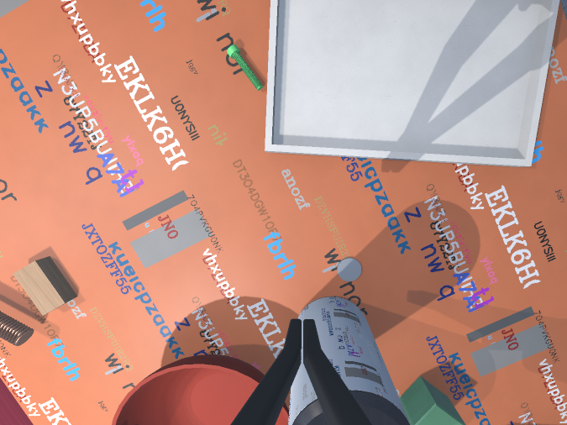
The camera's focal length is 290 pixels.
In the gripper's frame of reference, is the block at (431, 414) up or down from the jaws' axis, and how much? 0.118 m down.
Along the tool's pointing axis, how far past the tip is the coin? 0.107 m.
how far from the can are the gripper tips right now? 0.042 m.
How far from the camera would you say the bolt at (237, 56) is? 0.225 m.
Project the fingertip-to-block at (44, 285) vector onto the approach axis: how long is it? 0.098 m.
